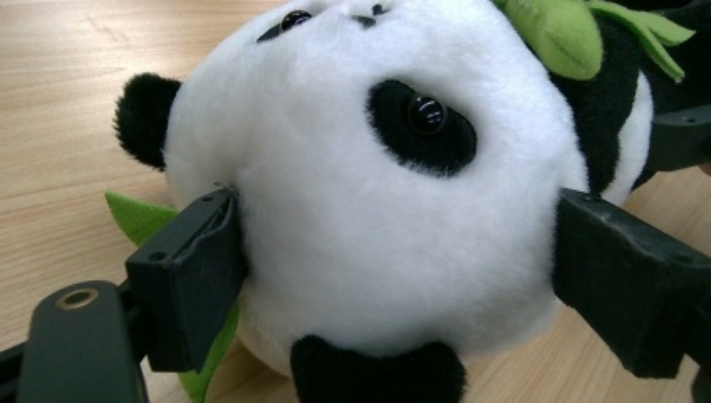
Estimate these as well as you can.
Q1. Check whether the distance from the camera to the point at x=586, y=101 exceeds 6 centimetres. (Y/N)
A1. Y

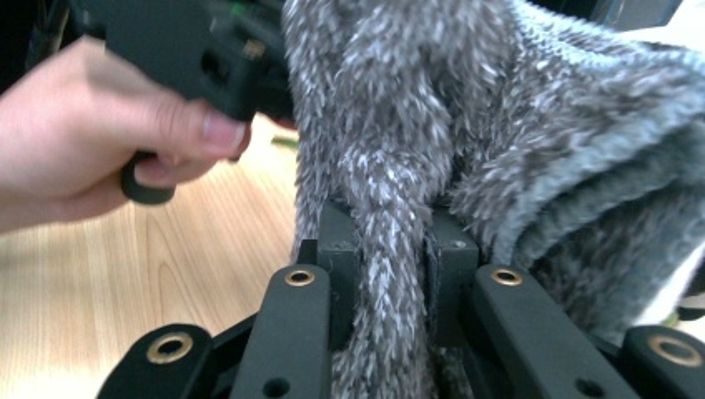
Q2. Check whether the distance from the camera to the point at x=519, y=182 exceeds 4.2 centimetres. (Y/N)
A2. Y

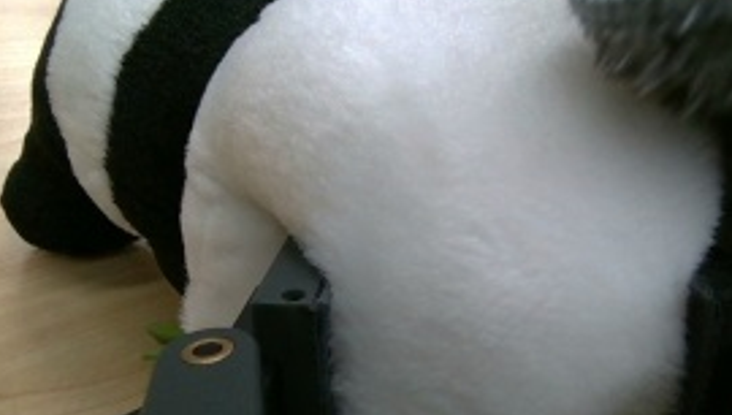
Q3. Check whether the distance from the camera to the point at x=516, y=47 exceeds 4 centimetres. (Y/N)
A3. Y

